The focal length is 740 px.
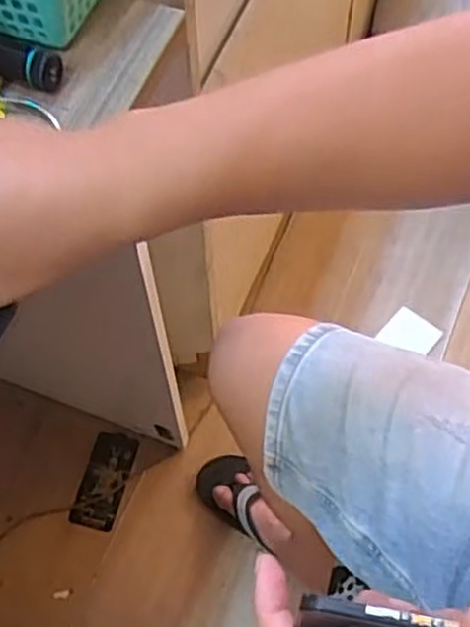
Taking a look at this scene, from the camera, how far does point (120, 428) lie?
1.17 m

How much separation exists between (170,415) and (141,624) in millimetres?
311

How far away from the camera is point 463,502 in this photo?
20.33 inches

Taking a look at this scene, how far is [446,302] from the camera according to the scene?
4.244 ft

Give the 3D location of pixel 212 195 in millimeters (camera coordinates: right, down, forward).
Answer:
(-11, -55, 372)

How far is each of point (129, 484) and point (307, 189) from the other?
82.6 centimetres

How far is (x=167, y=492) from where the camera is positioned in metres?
1.10

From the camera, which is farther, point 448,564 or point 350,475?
point 350,475

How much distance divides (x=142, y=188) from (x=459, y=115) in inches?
6.08

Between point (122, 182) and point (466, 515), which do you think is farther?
point (466, 515)

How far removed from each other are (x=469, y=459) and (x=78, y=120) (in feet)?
1.15

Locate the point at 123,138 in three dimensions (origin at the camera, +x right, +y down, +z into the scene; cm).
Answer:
(-5.2, -7.9, 35.9)

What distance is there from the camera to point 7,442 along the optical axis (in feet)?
3.67

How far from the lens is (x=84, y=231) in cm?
35.9

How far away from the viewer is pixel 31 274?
361 millimetres

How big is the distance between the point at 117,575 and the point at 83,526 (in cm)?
9.4

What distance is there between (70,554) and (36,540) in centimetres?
5.8

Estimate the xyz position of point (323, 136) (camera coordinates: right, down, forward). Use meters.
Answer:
(0.041, -0.081, 0.373)

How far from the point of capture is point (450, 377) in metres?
0.58

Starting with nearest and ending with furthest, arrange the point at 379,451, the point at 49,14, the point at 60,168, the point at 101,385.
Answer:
the point at 60,168
the point at 49,14
the point at 379,451
the point at 101,385

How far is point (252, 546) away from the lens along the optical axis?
41.88 inches

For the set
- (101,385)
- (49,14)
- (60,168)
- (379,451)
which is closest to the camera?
(60,168)

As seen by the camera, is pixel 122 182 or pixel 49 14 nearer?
pixel 122 182
